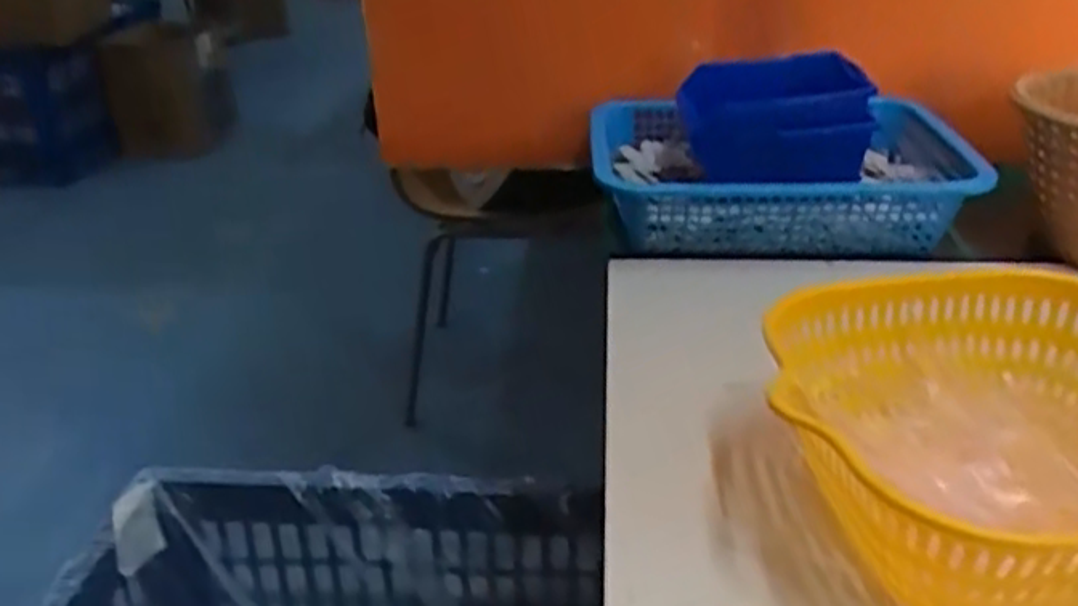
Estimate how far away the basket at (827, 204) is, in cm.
76.2
